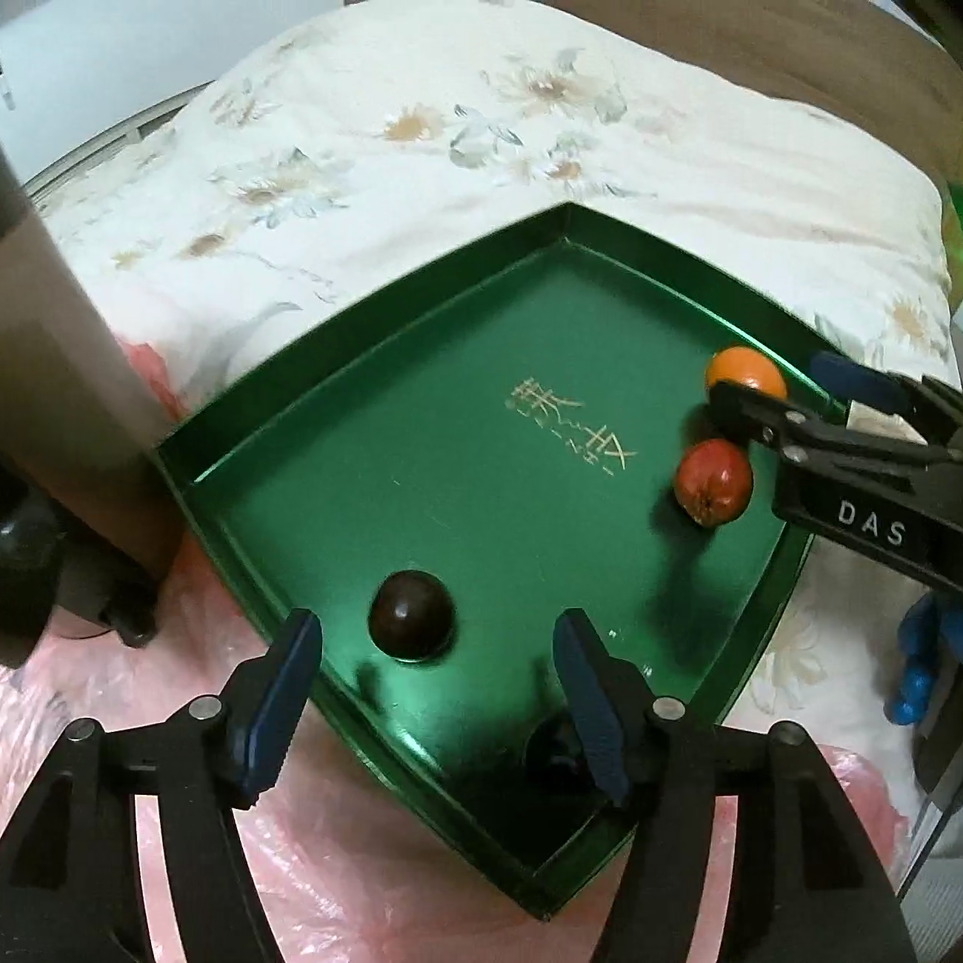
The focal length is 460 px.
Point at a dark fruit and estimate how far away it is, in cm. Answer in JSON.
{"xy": [412, 615], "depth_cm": 13.2}
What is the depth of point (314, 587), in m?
0.164
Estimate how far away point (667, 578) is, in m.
0.153
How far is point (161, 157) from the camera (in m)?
0.547
